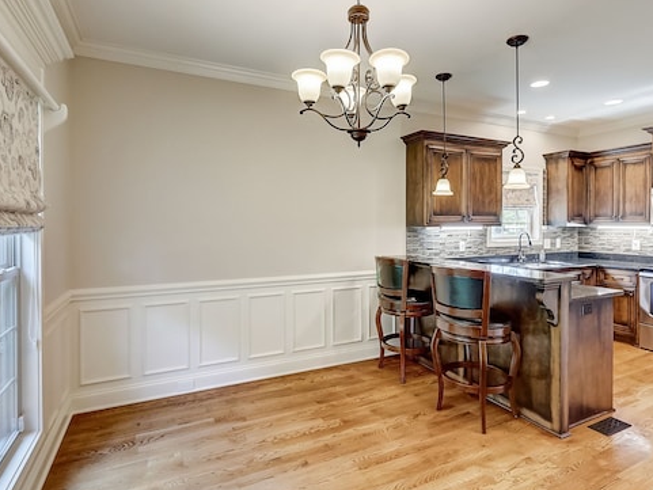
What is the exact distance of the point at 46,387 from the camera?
2.45 m

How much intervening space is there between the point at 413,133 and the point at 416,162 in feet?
1.01

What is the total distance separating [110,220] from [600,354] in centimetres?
386

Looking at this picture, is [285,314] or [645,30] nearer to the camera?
[645,30]

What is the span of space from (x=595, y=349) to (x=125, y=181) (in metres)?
3.80

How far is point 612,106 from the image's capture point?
178 inches

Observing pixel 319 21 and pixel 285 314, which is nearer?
pixel 319 21

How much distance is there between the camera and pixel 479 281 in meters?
2.60

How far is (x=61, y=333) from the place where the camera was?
110 inches

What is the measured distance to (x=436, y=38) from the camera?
2866 millimetres

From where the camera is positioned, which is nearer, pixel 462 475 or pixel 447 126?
pixel 462 475

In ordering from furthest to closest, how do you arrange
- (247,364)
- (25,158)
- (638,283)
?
(638,283)
(247,364)
(25,158)

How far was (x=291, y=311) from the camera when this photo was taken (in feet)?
12.6

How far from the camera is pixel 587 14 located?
2488mm

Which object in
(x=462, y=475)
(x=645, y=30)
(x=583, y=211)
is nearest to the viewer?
(x=462, y=475)

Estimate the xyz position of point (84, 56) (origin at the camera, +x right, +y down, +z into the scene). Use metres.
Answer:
(-1.85, -1.46, 3.04)

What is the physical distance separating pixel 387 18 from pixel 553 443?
9.90 ft

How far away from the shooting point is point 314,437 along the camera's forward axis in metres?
2.71

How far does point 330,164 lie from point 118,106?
1902mm

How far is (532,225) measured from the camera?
5410 mm

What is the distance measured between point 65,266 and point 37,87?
55.6 inches

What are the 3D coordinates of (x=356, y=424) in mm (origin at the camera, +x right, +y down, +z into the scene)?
(221, 1284, 2871)

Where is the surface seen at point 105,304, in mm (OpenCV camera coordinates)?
(-1743, 466, 3195)
